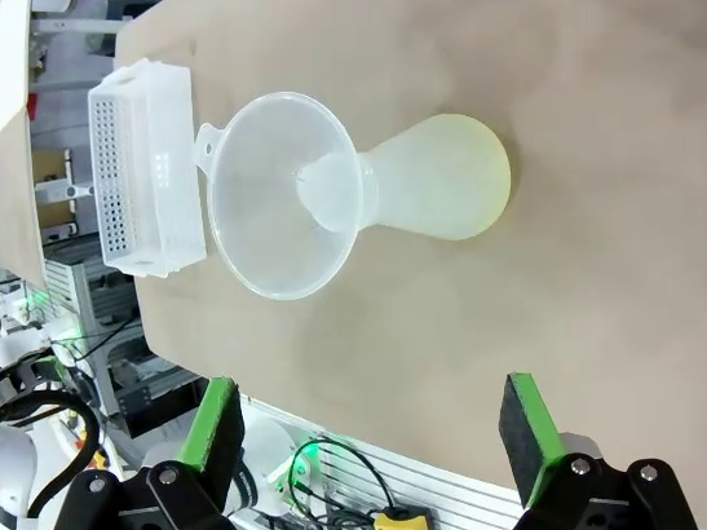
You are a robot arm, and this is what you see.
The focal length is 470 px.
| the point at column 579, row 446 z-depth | 9.9 centimeters |
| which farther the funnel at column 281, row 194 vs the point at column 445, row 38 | the point at column 445, row 38 |
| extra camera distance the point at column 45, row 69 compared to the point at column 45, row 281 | 170.5 centimeters |
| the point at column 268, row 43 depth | 48.1 centimeters |
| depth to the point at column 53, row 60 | 284.5 centimeters |
